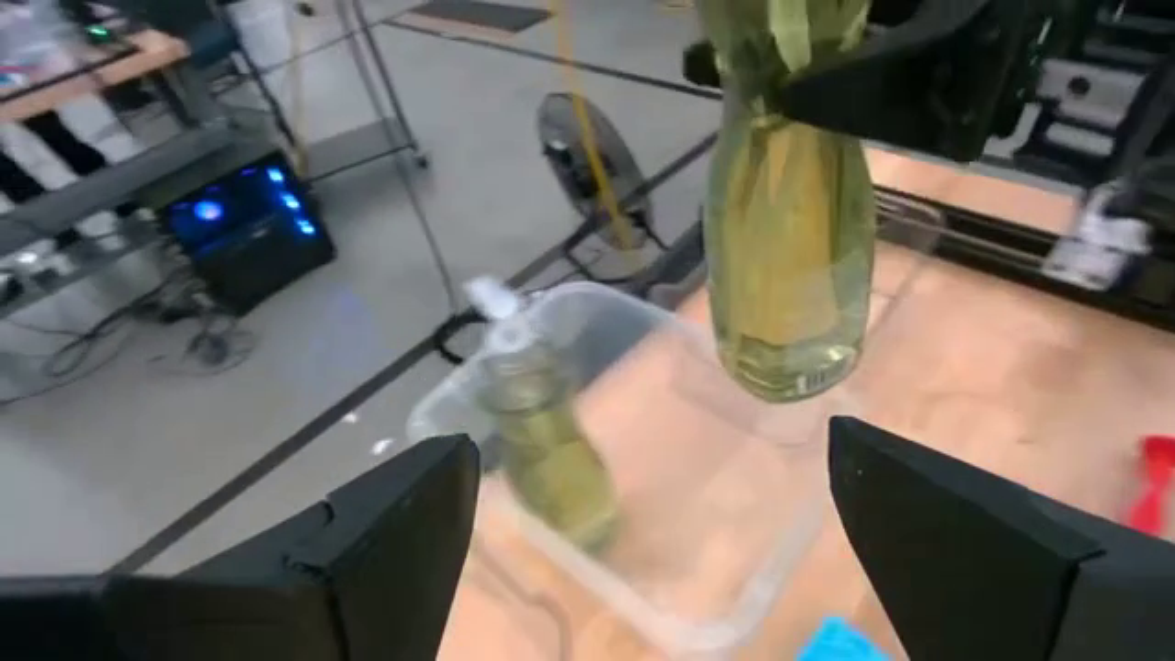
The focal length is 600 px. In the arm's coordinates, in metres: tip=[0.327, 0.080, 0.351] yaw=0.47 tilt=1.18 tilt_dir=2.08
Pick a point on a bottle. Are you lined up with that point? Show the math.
Bottle: at (557, 470)
Where the gripper would land if it went straight down: below the picture
Offset right in the picture: about -0.062 m
Offset up in the picture: about 0.168 m
Picture right, in the arm's axes = (cos(yaw), sin(yaw)) = (cos(0.47), sin(0.47)) = (0.892, 0.453)
Picture up, in the arm's axes = (-sin(yaw), cos(yaw)) = (-0.453, 0.892)
Move = offset right * picture right + offset up * picture up = -0.062 * (0.892, 0.453) + 0.168 * (-0.453, 0.892) = (-0.131, 0.122) m
New position = tip + move = (0.327, 0.080) + (-0.131, 0.122) = (0.196, 0.202) m
Length of the move = sqrt((-0.131)^2 + 0.122^2) = 0.179 m
Lined up (within 0.02 m)? 0.179 >= 0.02, so no
